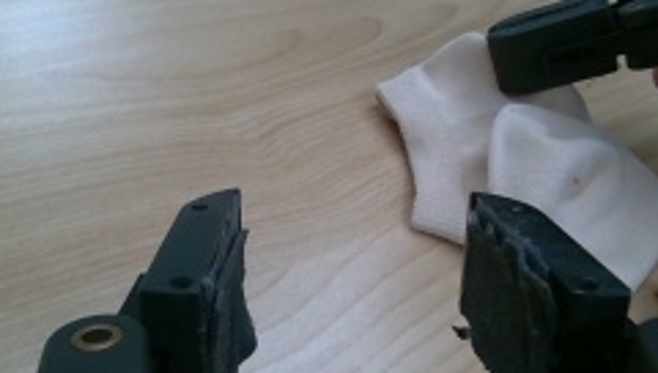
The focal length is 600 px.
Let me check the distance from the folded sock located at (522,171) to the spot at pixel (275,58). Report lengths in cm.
That's roughly 9.9 centimetres.
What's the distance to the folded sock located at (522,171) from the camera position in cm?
20.3 centimetres from the camera.
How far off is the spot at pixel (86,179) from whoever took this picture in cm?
It's 16.9 centimetres away.
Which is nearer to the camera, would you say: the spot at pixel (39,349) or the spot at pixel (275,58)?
Pretty sure it's the spot at pixel (39,349).
